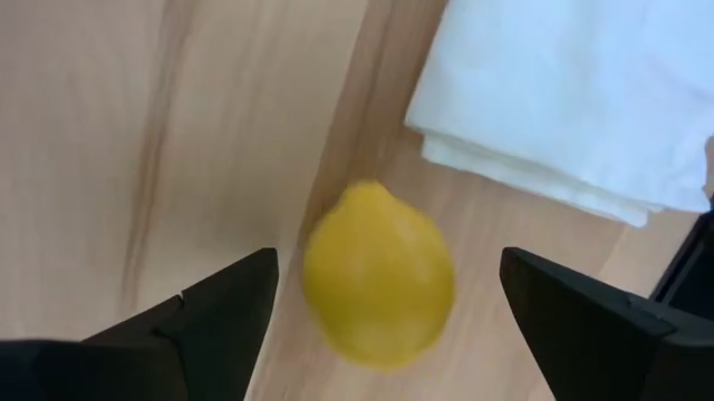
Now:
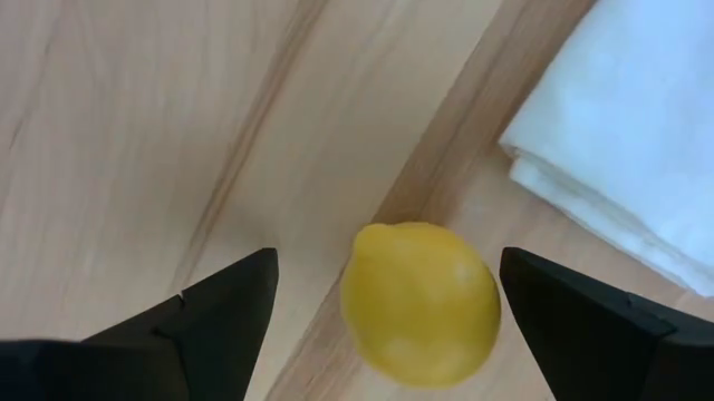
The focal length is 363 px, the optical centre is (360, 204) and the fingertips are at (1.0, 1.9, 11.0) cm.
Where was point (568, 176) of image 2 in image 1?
[478, 146]
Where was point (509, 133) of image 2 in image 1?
[411, 115]
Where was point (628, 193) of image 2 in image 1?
[542, 147]
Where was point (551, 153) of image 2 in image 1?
[456, 127]
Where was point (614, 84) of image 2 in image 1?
[501, 47]
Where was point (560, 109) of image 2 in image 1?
[454, 84]
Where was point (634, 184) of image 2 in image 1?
[545, 137]
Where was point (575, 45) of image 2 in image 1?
[453, 16]
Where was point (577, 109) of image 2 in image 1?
[470, 79]
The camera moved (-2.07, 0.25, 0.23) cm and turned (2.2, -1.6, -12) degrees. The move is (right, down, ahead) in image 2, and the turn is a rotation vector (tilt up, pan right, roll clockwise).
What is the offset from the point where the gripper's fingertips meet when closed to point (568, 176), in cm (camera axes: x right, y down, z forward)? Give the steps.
In image 1: (478, 146)
Lens distortion: small
Corrected for the turn = (478, 146) rotated by (-2.2, 1.6, 12) degrees = (497, 187)
Shift in x = 497 - 568 = -71 px
Pixels from centre = 497 - 360 = 137 px
Depth = (focal length · move right - pixels from centre · move ahead) / shift = (363 · (-2.07) - 137 · 0.23) / (-71) = (-751.41 - 31.51) / (-71) = -782.92 / (-71) = 11.0 cm
Right of the camera = (x - centre x) · depth / focal length = (568 - 360) · 11.0 / 363 = 6.3 cm
Down from the camera = (y - centre y) · depth / focal length = (176 - 204) · 11.0 / 363 = -0.8 cm
From the fingertips = (right, down, depth) - fingertips = (6.3, -0.8, 11.0) - (1.0, 1.9, 11.0) = (5.3, -2.7, 0.0) cm
Between the fingers? no
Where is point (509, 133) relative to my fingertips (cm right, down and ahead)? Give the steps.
In image 1: (411, 115)
Lens distortion: small
Corrected for the turn = (411, 115) rotated by (-2.2, 1.6, 12) degrees = (437, 143)
Shift in x = 437 - 509 = -72 px
Pixels from centre = 437 - 360 = 77 px
Depth = (focal length · move right - pixels from centre · move ahead) / shift = (363 · (-2.07) - 77 · 0.23) / (-72) = (-751.41 - 17.71) / (-72) = -769.12 / (-72) = 10.7 cm
Right of the camera = (x - centre x) · depth / focal length = (509 - 360) · 10.7 / 363 = 4.4 cm
Down from the camera = (y - centre y) · depth / focal length = (133 - 204) · 10.7 / 363 = -2.1 cm
From the fingertips = (right, down, depth) - fingertips = (4.4, -2.1, 10.7) - (1.0, 1.9, 11.0) = (3.4, -4.0, -0.3) cm
Between the fingers? no
